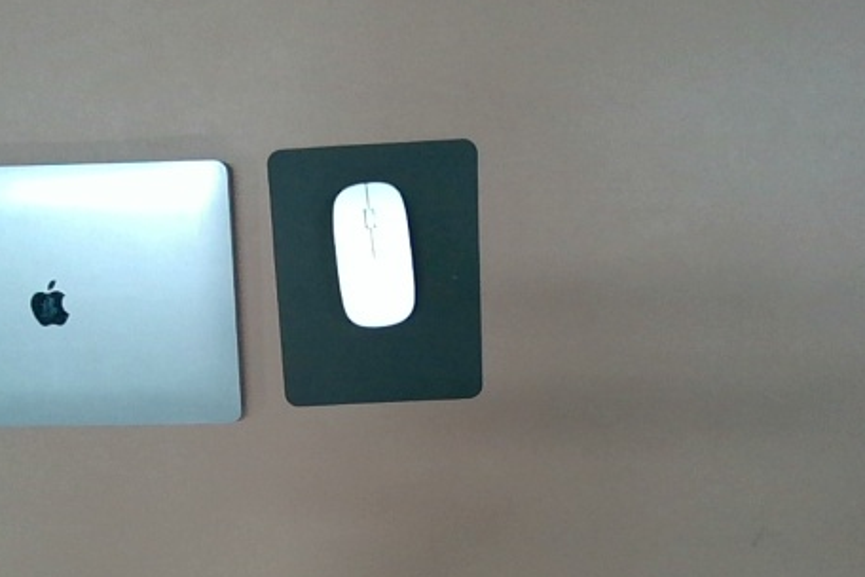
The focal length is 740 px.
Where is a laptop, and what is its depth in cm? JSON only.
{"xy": [36, 295], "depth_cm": 58.9}
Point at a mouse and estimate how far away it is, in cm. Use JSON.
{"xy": [374, 251], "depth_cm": 56.2}
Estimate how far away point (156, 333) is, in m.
0.59
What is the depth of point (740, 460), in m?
0.63
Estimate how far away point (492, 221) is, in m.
0.58
